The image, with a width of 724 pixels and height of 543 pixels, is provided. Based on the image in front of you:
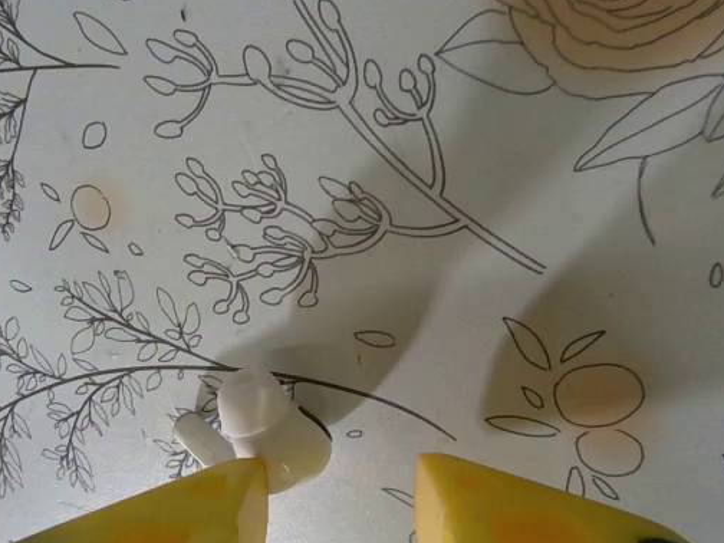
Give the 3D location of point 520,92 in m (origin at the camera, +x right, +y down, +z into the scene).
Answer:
(0.022, -0.024, 0.078)

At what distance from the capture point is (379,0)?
0.079 m

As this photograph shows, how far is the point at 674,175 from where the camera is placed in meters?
0.076

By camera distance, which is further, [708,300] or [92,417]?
[92,417]

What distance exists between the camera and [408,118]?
8.3cm

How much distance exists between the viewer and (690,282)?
0.259 ft

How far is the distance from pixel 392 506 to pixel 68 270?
0.256 feet

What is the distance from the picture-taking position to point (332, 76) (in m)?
0.084

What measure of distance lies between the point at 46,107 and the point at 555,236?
0.091m

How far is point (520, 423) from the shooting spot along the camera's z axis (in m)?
0.092

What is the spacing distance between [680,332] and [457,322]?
3.1 centimetres

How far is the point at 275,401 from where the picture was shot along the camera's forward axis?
0.323 feet

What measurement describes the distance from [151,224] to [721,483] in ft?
0.334

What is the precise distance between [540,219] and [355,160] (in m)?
0.029

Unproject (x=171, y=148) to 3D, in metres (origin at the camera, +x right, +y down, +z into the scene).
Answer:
(-0.033, -0.021, 0.095)

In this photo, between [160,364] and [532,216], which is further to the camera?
[160,364]

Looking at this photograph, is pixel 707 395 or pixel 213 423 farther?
pixel 213 423

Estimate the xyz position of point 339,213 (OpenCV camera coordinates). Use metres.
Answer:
(-0.004, -0.009, 0.090)

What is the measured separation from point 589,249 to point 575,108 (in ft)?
0.065

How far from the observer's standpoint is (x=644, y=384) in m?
0.085

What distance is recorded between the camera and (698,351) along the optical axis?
0.081m
